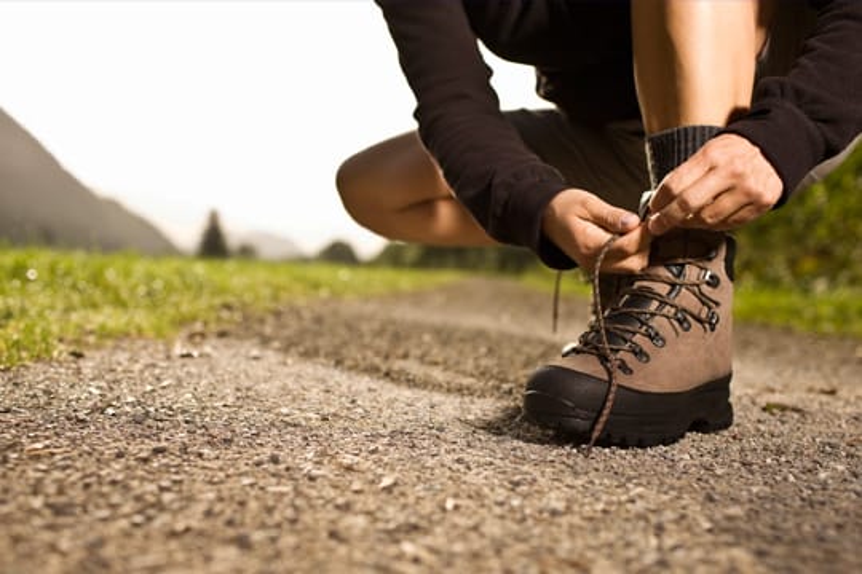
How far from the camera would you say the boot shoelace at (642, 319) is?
Looks like 110.3 centimetres.

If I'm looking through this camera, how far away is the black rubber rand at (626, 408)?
Depth: 106.4 centimetres.

